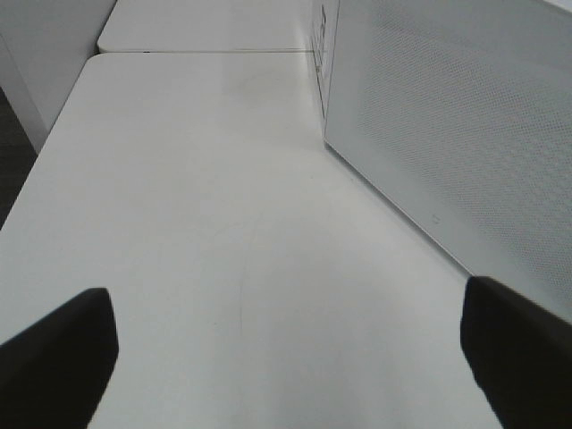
Prompt: What's the depth of the point at <433, 60> in this frame (cm)?
Response: Depth: 35.3 centimetres.

Prompt: Tell me the distance from the viewpoint to the point at <512, 150>. (in cm)
Response: Estimated at 32.4 centimetres.

Prompt: Estimate depth: the point at <310, 416>. (in cm)
Response: I'd estimate 33.3 centimetres.

